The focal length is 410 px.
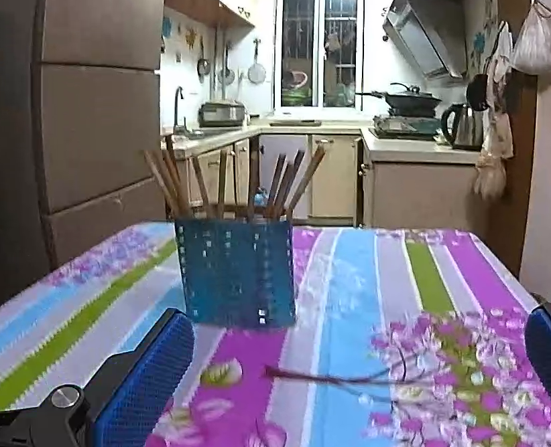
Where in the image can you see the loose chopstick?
(314, 166)

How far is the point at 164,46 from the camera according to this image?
8.377ft

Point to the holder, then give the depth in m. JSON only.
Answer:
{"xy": [236, 271], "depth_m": 0.480}

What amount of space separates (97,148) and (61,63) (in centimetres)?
26.1

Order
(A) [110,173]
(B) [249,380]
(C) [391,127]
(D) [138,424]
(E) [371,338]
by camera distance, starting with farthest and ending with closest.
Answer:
(C) [391,127] > (A) [110,173] > (E) [371,338] > (B) [249,380] > (D) [138,424]

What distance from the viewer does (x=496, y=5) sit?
4.665 ft

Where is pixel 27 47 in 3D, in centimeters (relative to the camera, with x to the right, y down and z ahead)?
(-62.1, -39.3, 79.7)

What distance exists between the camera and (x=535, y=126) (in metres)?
1.209

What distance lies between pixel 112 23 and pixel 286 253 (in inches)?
36.45

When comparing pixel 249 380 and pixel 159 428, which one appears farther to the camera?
pixel 249 380

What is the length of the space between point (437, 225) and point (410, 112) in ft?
2.557

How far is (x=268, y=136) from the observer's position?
10.392 ft

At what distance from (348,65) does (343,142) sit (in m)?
0.910

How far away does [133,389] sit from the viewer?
0.085m

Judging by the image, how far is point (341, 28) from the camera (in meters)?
3.349

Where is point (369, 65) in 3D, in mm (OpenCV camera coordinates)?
(782, -1368, 3330)

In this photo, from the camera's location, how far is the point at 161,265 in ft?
2.290

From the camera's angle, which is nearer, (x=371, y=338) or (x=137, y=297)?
(x=371, y=338)

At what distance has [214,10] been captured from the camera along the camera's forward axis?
8.638 ft
